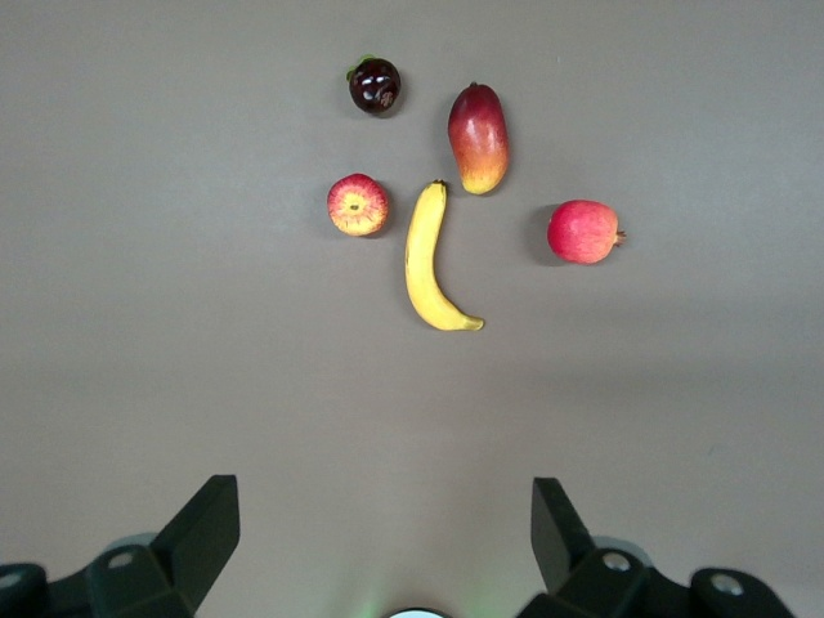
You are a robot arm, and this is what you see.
What are the camera-frame x, y, z coordinates of the banana, in cm? The axes are x forward, y left, z up. (62.0, -1.8, 1.4)
Could you estimate the x, y, z coordinates of the apple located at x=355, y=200 relative to the camera? I'd like them in cm, and the axes are x forward, y left, z up. (57.9, 7.0, 13.3)
